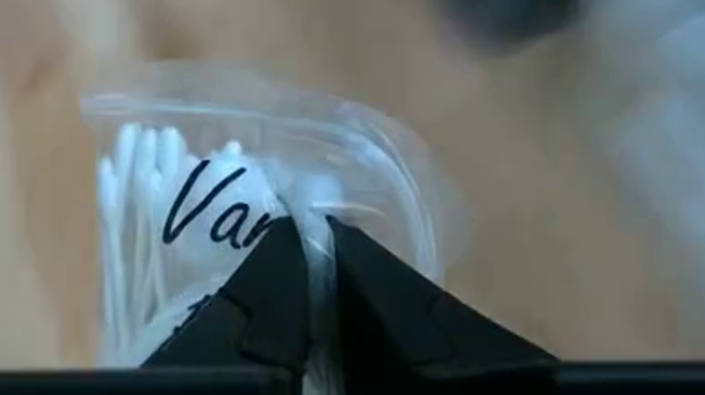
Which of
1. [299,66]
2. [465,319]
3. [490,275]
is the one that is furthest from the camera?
[299,66]

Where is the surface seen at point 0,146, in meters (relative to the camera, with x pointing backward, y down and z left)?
(-0.222, -0.020, 0.142)

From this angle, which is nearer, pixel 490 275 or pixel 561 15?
pixel 490 275

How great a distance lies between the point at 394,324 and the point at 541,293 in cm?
14.4

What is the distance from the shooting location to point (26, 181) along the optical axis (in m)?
0.22

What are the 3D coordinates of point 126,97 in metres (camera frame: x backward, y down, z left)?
(-0.226, -0.040, 0.091)

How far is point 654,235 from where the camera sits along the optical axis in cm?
20.8

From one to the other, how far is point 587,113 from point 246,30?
13.1 centimetres

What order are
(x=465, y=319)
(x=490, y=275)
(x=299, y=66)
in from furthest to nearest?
(x=299, y=66) → (x=490, y=275) → (x=465, y=319)

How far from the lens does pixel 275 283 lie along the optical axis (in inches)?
3.14

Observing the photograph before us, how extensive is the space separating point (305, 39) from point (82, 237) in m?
0.12

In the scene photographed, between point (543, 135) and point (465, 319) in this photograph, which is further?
point (543, 135)

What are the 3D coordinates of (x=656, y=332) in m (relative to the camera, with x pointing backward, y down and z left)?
(-0.201, 0.041, -0.092)

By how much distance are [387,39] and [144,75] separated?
0.321ft

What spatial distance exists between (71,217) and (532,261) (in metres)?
0.17

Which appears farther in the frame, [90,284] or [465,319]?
[90,284]

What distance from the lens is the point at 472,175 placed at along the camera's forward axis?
0.707ft

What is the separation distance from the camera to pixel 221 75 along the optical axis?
0.748ft

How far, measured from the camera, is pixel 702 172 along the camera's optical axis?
0.21 m

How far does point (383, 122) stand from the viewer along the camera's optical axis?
221 millimetres

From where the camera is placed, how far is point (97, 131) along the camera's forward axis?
0.22 m

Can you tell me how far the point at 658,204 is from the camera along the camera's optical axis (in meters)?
0.21

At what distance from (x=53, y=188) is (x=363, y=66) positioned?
0.423ft
